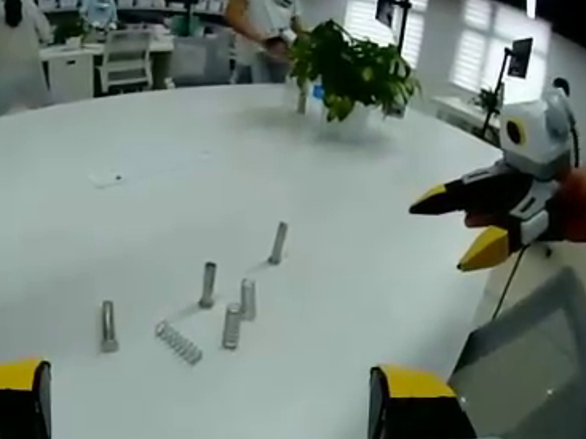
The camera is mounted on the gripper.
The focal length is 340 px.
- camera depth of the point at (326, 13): 5.55 m
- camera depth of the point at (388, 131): 1.21 m
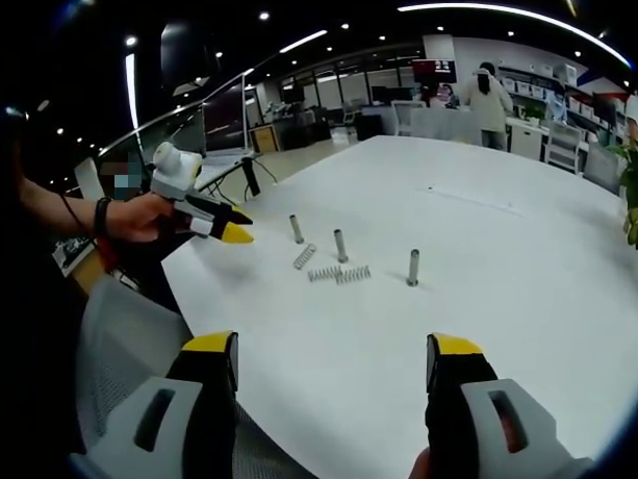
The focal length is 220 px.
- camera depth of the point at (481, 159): 0.63 m
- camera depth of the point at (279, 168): 3.76 m
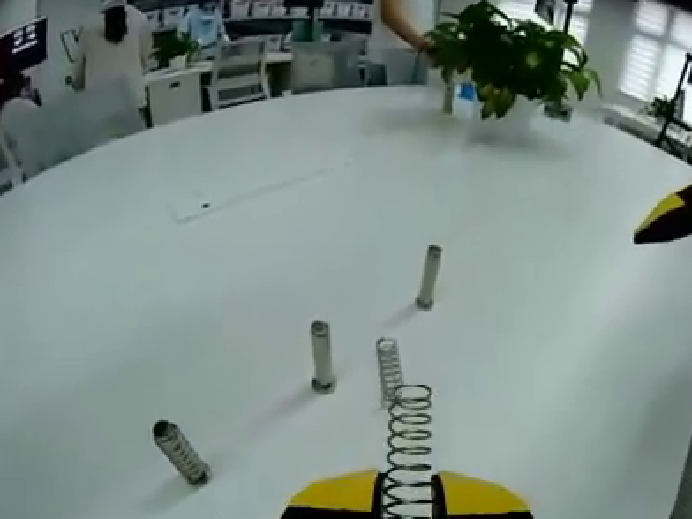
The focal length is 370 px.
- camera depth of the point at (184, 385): 0.25 m
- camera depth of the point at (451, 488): 0.08 m
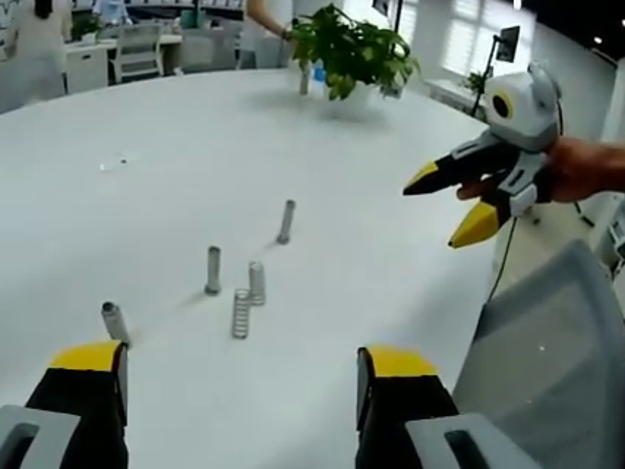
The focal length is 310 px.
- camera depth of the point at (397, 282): 0.38 m
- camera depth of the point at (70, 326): 0.22 m
